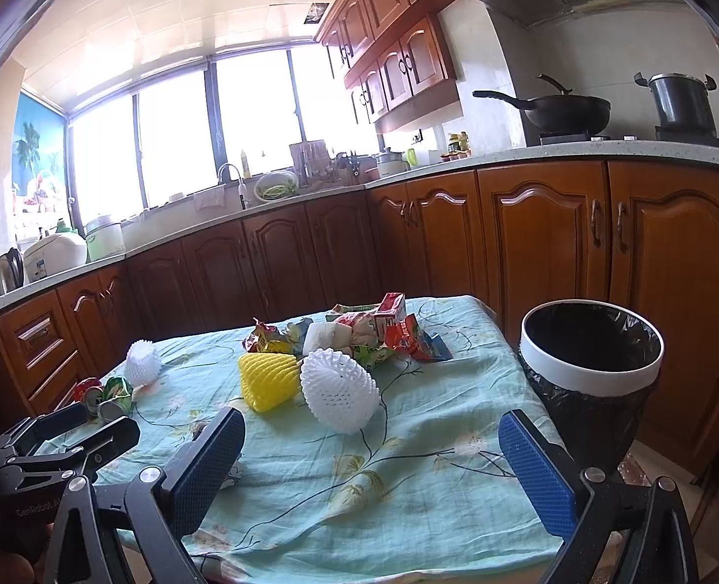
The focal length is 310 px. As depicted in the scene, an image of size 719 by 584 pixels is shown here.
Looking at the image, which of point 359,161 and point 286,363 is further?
point 359,161

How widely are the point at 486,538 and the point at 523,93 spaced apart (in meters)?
1.336

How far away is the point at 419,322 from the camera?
49.4cm

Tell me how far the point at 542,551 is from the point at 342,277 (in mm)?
1697

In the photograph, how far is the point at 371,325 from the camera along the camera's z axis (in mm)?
442

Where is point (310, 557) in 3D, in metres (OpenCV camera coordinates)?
(-0.035, 0.176, 0.145)

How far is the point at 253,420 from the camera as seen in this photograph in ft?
1.045

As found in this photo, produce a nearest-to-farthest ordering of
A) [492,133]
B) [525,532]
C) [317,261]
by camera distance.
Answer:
[525,532]
[492,133]
[317,261]

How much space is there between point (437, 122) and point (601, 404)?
198.6 cm

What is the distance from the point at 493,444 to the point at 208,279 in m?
1.598

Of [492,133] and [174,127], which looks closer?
[492,133]

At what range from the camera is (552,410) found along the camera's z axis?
25.1cm

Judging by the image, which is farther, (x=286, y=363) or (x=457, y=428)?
(x=286, y=363)

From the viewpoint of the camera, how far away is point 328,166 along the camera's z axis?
195.9cm

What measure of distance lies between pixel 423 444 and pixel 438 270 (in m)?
1.094

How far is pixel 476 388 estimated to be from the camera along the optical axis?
0.299 metres

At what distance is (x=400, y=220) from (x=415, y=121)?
1.047 m

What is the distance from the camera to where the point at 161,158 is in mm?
1830

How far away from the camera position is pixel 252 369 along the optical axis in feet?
1.079

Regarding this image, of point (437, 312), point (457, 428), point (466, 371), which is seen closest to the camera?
point (457, 428)

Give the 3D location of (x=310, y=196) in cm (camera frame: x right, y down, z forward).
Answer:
(-26.7, -52.7, 161.5)

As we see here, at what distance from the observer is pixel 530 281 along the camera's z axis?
807 millimetres

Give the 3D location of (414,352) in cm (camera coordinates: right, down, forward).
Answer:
(6.9, 7.5, 37.0)
